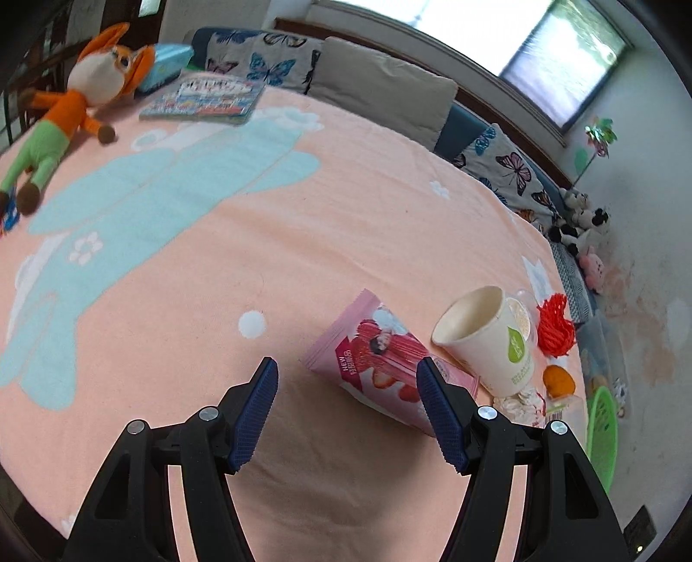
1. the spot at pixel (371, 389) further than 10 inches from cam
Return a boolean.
False
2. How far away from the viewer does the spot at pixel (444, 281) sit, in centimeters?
27.1 centimeters.
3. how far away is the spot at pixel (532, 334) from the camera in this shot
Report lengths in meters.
0.286 meters.
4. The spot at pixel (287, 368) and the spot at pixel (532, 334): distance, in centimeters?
30.8 centimeters.
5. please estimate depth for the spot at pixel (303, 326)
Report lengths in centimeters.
19.0 centimeters.
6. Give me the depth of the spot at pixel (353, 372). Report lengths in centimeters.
15.8 centimeters.
